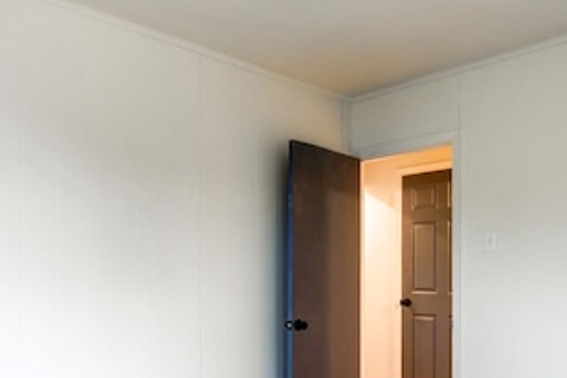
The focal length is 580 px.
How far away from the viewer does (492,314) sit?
138 inches

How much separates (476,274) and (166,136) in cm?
205

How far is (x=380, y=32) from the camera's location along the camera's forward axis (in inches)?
131

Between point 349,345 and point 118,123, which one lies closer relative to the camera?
point 118,123

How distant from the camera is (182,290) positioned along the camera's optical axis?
130 inches

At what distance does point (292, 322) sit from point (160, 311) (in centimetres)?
87

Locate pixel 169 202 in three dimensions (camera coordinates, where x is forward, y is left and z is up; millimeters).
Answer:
(3304, 640, -88)

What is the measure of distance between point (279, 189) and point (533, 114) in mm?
1610

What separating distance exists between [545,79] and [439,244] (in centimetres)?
209

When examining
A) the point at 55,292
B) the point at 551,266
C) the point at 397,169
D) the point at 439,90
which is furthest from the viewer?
the point at 397,169

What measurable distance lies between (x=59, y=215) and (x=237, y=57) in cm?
151

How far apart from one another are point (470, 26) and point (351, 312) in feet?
6.55

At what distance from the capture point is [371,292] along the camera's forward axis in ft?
18.2

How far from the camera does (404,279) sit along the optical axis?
213 inches

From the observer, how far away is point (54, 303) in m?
2.76

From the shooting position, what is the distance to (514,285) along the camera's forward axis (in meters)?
3.42

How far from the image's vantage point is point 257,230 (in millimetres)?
3776

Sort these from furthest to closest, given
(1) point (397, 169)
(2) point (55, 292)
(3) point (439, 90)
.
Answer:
(1) point (397, 169) → (3) point (439, 90) → (2) point (55, 292)

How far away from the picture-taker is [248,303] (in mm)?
3669

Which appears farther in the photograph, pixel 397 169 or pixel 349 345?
pixel 397 169

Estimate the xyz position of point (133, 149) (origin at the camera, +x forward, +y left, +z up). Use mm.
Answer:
(3169, 803, 198)

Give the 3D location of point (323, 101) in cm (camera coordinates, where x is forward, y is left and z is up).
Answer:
(435, -29, 61)

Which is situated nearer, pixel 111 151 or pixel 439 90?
pixel 111 151
